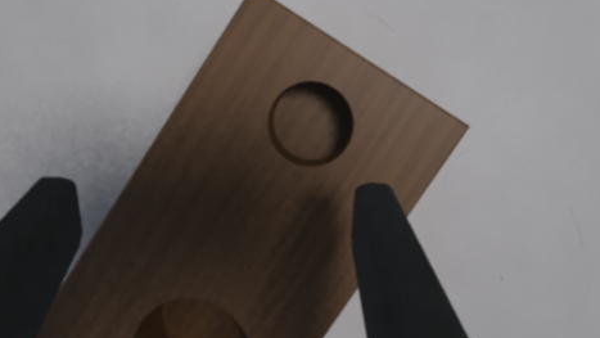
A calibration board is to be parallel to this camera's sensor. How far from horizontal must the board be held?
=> about 7 degrees
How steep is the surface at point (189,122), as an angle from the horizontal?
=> about 0 degrees
